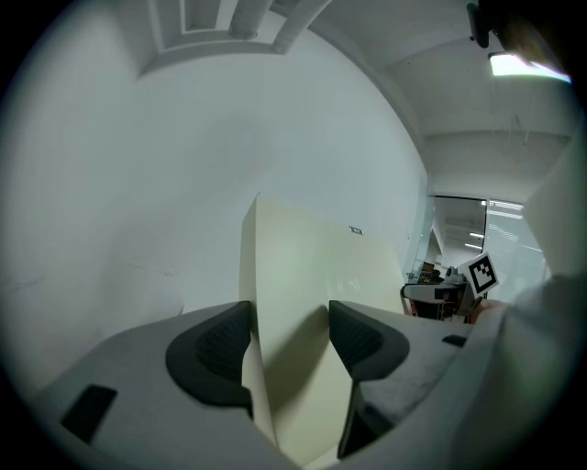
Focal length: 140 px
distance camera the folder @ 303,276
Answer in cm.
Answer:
10.7
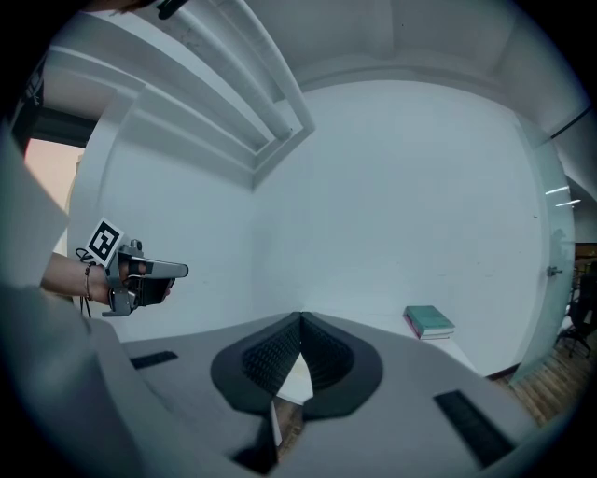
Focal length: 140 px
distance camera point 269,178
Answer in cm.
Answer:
103.9
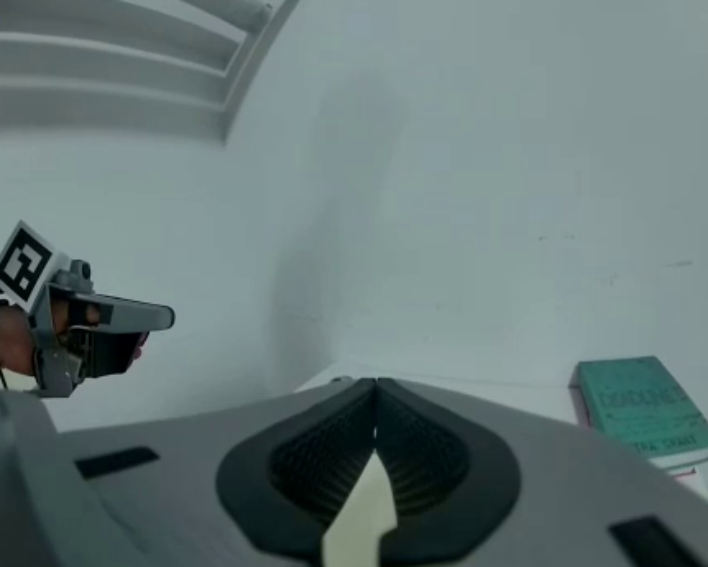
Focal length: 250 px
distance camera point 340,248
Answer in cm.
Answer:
65.9
